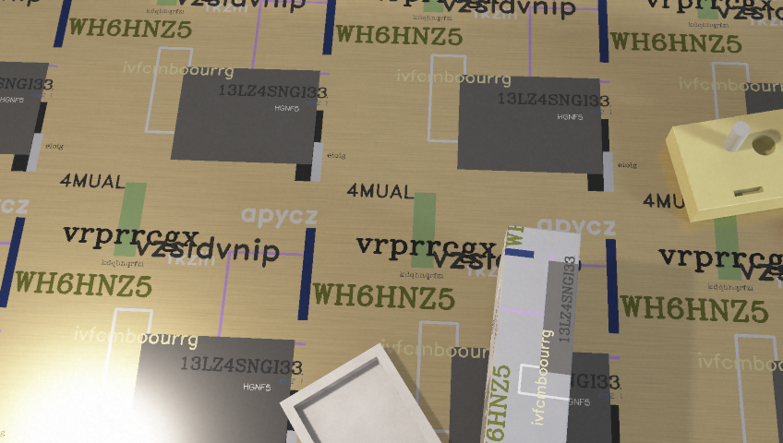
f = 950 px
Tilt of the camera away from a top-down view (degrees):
22
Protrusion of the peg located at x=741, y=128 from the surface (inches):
1
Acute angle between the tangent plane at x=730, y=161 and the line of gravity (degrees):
90
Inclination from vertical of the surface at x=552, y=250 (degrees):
90
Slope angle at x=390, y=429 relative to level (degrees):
0
